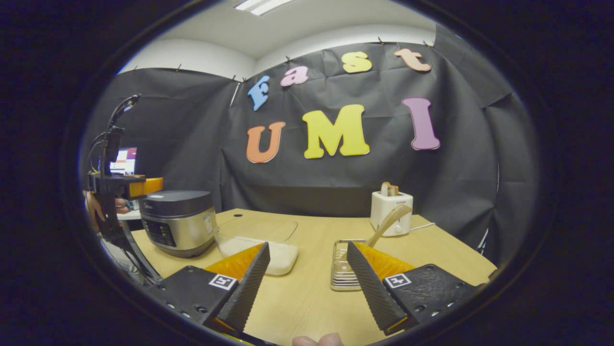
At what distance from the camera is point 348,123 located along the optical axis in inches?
28.33

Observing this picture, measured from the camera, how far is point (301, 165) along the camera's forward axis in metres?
0.86

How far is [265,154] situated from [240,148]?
0.815ft

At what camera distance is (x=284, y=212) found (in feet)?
3.10

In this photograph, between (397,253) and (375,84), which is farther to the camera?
(375,84)

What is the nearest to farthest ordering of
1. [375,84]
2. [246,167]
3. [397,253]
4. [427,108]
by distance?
[397,253], [427,108], [375,84], [246,167]

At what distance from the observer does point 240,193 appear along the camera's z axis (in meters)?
1.10

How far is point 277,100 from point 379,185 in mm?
872

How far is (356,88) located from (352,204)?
2.323 feet

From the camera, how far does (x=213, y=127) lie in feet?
3.35

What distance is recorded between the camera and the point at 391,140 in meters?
0.63

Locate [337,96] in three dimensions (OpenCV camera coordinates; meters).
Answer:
(0.177, -0.566, 0.724)

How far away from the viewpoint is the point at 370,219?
0.71 meters

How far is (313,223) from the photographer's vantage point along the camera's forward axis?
2.406ft

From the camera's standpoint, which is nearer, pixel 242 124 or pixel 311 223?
pixel 311 223

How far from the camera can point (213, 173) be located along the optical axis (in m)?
1.08

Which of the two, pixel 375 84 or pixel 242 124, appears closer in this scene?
pixel 375 84

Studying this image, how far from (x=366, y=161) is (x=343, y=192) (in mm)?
210

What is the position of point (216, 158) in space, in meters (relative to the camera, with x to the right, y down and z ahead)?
(-0.712, -0.265, 1.108)

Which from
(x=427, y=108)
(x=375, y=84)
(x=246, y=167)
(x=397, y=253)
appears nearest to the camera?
(x=397, y=253)

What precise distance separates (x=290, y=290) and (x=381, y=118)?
0.83m

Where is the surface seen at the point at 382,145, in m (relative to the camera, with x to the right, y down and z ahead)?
(0.362, -0.221, 0.656)

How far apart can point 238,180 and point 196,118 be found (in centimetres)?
64.6
